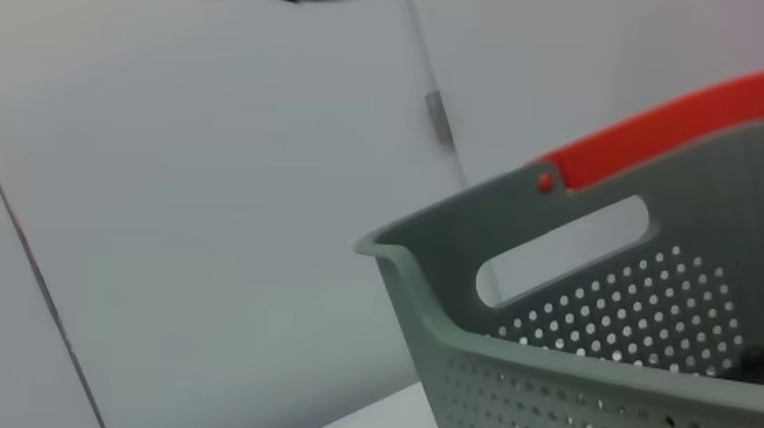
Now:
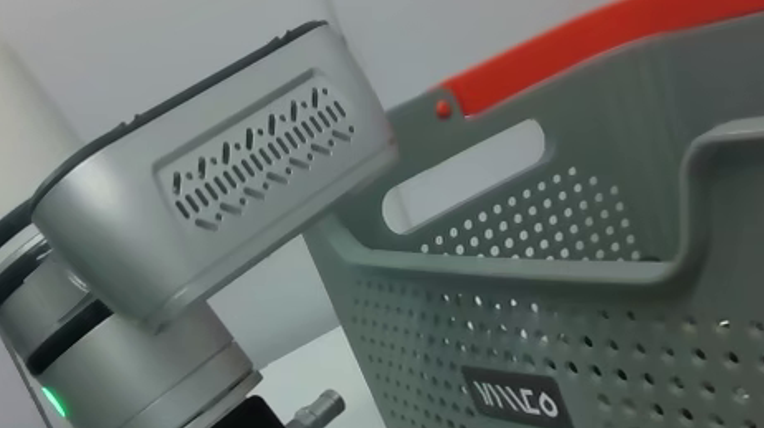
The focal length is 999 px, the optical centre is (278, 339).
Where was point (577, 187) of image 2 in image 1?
[681, 267]
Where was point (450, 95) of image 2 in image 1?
[553, 168]
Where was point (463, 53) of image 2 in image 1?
[560, 113]
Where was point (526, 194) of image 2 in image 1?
[626, 271]
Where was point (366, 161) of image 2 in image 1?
moved
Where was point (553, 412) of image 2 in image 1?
out of view
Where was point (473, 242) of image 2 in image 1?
[568, 318]
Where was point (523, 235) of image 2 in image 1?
[621, 313]
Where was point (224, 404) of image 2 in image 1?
moved
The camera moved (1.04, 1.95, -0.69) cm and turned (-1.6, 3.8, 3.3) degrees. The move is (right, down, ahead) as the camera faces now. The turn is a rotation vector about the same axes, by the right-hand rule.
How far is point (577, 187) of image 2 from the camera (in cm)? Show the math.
In image 1: (681, 267)
Lens distortion: small
Corrected for the turn = (681, 267) rotated by (1.6, -3.8, -3.3) degrees = (601, 220)
Parallax in y = 220 − 187 = 33 px
Pixels from centre = 220 − 339 = -119 px
Depth = (focal length × move down − pixels from centre × move ahead) / parallax = (999 × 1.95 − (-119) × (-0.69)) / 33 = (1948.05 − 82.11) / 33 = 1865.94 / 33 = 56.5 cm
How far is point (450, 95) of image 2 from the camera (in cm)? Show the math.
In image 1: (553, 168)
Lens distortion: small
Corrected for the turn = (553, 168) rotated by (1.6, -3.8, -3.3) degrees = (473, 129)
Parallax in y = 129 − 95 = 34 px
Pixels from centre = 129 − 339 = -210 px
Depth = (focal length × move down − pixels from centre × move ahead) / parallax = (999 × 1.95 − (-210) × (-0.69)) / 34 = (1948.05 − 144.9) / 34 = 1803.15 / 34 = 53.0 cm
